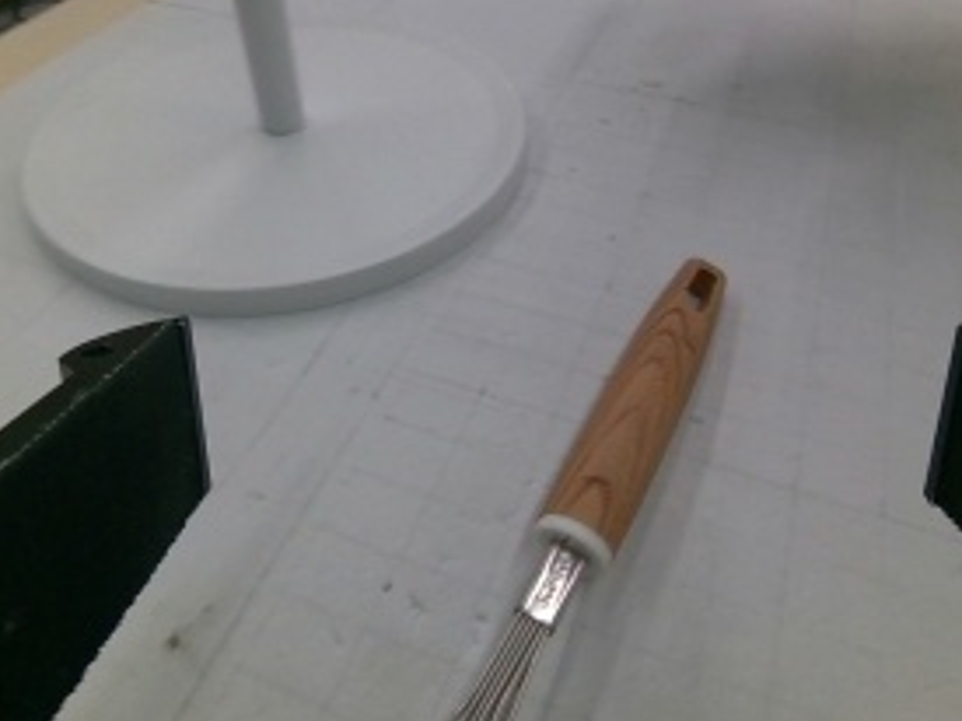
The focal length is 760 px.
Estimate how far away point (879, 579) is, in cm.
19.6
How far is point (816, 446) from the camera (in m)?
0.226
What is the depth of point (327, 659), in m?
0.182
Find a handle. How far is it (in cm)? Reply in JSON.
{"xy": [610, 467], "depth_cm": 19.5}
